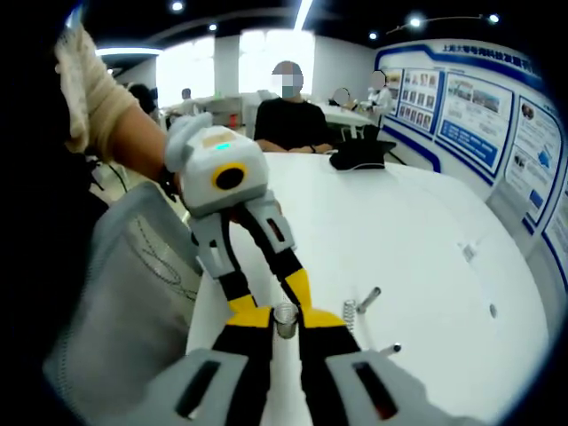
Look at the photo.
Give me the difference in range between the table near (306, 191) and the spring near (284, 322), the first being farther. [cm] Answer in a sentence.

The table near (306, 191) is farther by 35.8 centimetres.

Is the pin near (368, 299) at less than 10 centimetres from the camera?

Nope.

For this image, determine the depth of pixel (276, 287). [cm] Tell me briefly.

Around 26.2 centimetres.

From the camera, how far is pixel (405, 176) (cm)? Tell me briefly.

Somewhere near 60.8 centimetres.

